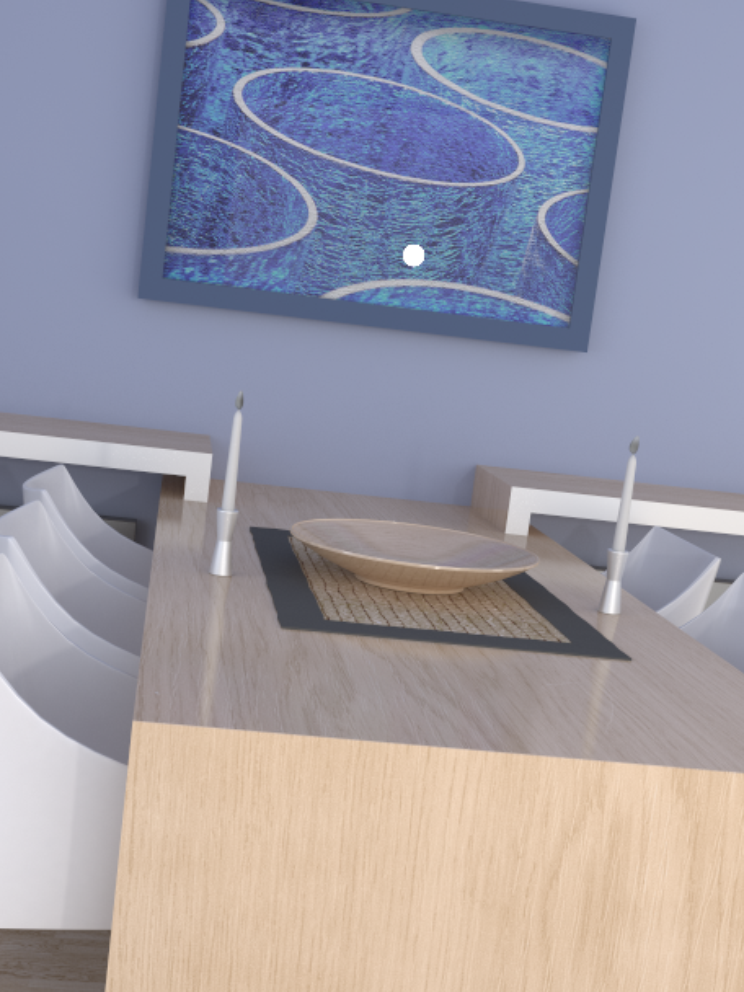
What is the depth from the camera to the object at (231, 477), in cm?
270.4
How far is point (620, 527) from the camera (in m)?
2.775
